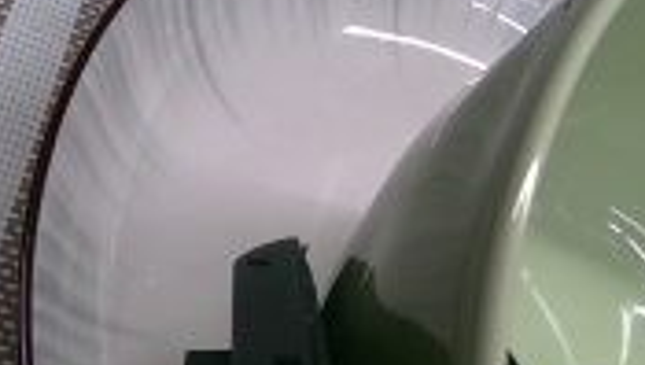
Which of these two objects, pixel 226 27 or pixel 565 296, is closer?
pixel 226 27

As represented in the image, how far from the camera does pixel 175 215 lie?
0.130 m

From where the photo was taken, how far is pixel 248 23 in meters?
0.146

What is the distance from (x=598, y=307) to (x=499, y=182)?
4.28 inches

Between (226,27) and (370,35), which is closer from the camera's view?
(226,27)

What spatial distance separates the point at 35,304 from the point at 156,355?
0.031 metres

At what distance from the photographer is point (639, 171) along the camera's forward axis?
0.547 feet

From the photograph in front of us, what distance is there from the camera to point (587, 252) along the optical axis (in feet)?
0.549

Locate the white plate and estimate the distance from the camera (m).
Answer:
(226, 156), 0.140 m

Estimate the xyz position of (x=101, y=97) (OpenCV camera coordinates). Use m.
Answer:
(-0.031, -0.012, 0.113)

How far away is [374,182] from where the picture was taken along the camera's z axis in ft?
0.518

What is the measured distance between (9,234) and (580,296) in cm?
11.2

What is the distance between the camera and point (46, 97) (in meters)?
0.139

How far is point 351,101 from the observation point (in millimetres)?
162

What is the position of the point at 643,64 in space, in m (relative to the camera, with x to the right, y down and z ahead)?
(0.055, -0.020, 0.144)

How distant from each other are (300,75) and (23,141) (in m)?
0.053

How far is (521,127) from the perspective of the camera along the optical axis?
0.072 metres

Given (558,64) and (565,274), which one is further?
(565,274)
